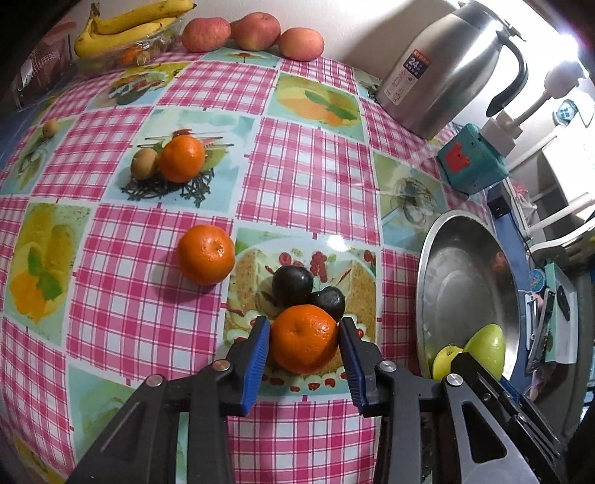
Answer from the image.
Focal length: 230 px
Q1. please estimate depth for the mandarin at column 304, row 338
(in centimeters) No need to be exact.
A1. about 11 cm

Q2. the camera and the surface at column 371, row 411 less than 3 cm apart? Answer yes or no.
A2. no

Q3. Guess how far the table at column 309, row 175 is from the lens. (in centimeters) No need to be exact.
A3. about 19 cm

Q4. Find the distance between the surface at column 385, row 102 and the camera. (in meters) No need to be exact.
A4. about 0.27 m

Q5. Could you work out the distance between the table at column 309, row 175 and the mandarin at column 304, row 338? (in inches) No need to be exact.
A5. about 5 in

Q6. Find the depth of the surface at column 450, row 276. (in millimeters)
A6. about 212 mm

